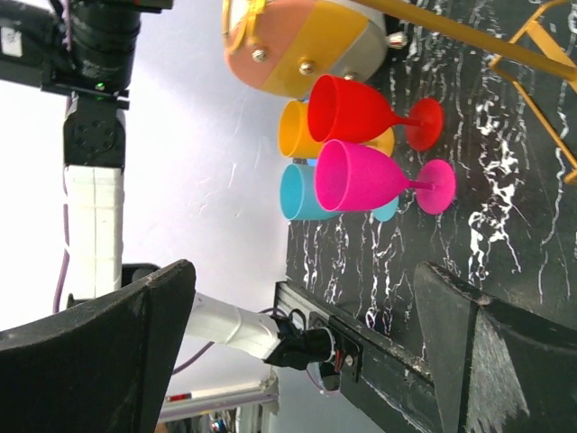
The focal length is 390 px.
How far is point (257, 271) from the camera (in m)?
0.992
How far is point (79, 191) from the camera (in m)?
0.416
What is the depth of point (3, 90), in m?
0.718
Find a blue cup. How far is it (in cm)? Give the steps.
Position in the image: (299, 171)
Endpoints: (310, 166), (310, 219)
Apparent size = 219 − 166 = 53 px
Physical size ≈ 7.3 cm
Distance = focal length × physical size ÷ apparent size = 390 × 7.3 ÷ 53 = 53.7 cm
